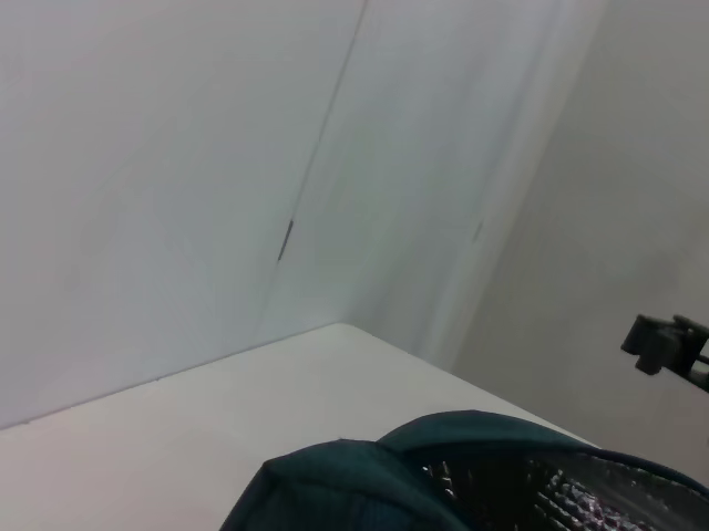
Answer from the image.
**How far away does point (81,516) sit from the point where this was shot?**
38.1 cm

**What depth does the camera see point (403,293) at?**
106.9 cm

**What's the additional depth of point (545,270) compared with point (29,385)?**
120.7 cm

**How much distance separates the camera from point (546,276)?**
164.0 cm

